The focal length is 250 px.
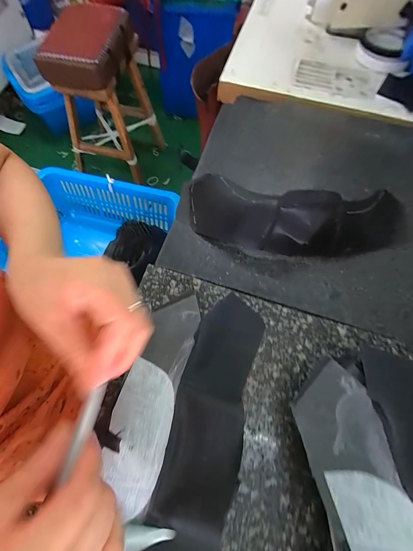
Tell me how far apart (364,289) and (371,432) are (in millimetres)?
174

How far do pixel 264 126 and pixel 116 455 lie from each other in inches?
20.72

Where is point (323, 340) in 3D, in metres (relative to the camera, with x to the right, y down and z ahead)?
(0.131, 0.077, 0.292)

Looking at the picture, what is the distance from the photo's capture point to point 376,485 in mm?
182

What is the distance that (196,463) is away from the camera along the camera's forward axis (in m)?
0.21

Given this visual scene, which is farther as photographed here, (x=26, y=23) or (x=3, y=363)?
(x=26, y=23)

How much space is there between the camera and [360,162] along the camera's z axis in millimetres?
474

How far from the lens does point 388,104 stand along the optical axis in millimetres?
502

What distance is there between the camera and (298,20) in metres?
0.59

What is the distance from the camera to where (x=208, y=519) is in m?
0.19

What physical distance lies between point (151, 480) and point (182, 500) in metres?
0.03

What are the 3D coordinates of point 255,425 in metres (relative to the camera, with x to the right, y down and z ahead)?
(0.050, 0.157, 0.248)

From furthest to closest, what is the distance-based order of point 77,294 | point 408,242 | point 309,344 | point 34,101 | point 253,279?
point 34,101 → point 408,242 → point 253,279 → point 309,344 → point 77,294

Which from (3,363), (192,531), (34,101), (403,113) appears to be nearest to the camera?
(192,531)

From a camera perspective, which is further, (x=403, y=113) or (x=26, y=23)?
(x=26, y=23)

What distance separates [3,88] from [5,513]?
2.32m

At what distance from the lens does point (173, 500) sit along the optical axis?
0.20 metres

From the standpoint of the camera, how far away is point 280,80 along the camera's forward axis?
0.52 m

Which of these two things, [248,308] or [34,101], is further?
[34,101]

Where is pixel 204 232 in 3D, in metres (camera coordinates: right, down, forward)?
(-0.006, -0.054, 0.347)

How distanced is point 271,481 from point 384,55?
27.61 inches

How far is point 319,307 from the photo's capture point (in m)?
0.31

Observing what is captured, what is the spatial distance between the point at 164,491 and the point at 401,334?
12.10 inches
